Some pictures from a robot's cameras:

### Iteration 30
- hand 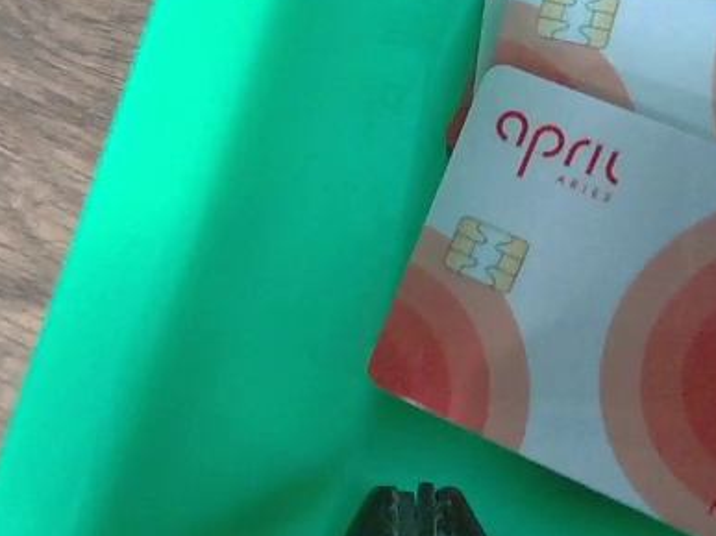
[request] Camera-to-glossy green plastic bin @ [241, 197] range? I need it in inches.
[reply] 2.4 inches
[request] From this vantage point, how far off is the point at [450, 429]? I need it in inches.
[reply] 4.8 inches

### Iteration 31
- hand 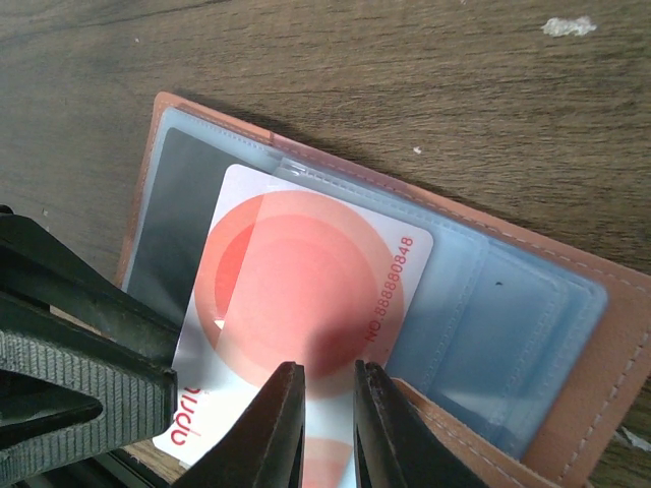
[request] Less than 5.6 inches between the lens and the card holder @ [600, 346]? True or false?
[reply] True
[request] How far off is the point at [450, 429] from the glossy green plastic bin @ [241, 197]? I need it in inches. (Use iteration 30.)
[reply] 3.0 inches
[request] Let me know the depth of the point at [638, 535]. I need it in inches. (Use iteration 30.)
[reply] 4.5 inches
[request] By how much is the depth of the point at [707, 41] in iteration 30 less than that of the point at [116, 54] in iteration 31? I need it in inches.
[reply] 2.5 inches
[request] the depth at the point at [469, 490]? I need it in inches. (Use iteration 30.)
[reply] 4.8 inches
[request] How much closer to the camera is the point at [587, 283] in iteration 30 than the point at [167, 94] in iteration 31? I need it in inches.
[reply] 1.6 inches
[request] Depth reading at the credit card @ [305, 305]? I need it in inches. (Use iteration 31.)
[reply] 3.8 inches
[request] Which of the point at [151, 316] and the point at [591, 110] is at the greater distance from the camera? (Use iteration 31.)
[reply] The point at [151, 316]
